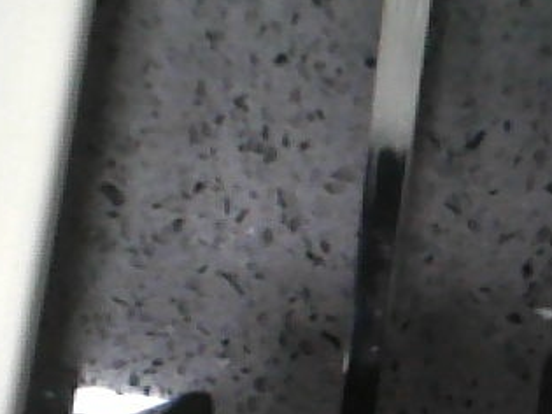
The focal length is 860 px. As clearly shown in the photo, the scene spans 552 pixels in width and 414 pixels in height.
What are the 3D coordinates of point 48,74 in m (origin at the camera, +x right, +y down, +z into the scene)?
(-0.036, -0.021, 0.144)

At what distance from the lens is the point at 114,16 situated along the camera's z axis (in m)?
0.15

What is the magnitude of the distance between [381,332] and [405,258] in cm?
1.3

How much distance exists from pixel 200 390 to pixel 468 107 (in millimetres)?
65

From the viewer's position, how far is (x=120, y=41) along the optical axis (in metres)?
0.15

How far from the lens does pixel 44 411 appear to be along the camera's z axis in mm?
146

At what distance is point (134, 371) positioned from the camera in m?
0.14

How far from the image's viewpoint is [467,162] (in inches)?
5.61

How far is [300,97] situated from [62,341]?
2.21 inches

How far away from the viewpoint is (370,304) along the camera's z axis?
0.14 metres

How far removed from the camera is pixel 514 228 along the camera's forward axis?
0.14 meters

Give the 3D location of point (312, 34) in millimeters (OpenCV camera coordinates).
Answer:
(6, -29, 145)

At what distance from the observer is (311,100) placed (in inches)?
5.71

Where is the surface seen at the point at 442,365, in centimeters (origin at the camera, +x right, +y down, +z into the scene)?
(2.8, 2.6, 14.1)

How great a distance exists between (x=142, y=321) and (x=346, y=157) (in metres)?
0.04

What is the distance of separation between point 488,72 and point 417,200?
2.5 centimetres

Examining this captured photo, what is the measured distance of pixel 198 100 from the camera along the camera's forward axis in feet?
0.48
